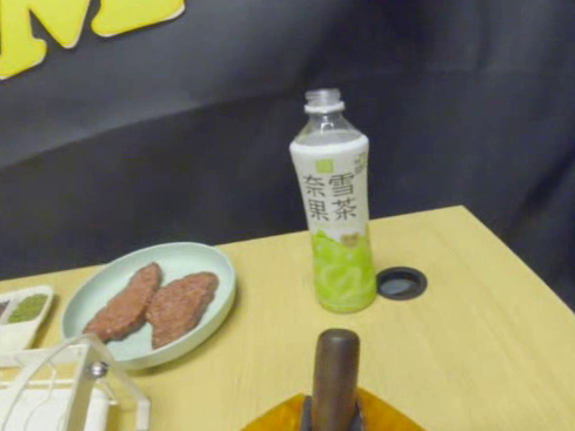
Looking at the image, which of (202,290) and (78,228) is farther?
(78,228)

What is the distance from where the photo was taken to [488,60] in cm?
51.0

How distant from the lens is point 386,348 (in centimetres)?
28.6

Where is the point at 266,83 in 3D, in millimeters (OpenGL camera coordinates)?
(-35, 218, -516)

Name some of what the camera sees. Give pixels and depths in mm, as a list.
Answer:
- spoon (334, 391): 102 mm
- bench (509, 368): 233 mm

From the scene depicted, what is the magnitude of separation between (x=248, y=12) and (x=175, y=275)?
0.42m

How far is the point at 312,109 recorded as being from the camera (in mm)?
266

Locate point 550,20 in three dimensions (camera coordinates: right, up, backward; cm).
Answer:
(44.5, 42.3, -46.0)

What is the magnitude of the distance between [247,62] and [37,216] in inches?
17.77

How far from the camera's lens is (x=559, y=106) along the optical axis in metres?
0.53

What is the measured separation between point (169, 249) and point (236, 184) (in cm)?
16.3

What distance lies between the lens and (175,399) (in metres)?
0.27

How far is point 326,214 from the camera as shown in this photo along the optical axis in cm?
28.6

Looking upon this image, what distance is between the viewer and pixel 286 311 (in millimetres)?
357

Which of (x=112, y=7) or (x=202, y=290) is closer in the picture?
(x=202, y=290)

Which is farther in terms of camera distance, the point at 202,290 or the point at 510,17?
the point at 510,17

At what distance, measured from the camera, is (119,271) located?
1.457 feet

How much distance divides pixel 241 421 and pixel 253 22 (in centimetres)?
54.3
